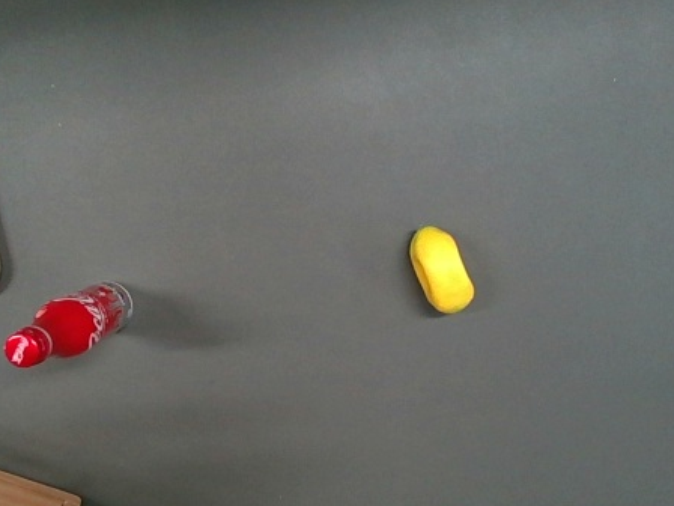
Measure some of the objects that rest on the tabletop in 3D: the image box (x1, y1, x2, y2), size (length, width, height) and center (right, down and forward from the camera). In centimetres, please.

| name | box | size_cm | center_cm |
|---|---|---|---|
| red soda bottle | [5, 282, 132, 367] | [4.8, 4.5, 18.5] | [-22.0, 5.3, 48.8] |
| yellow plastic object | [409, 226, 475, 313] | [8.3, 4.2, 5.4] | [9.6, 1.7, 57.1] |

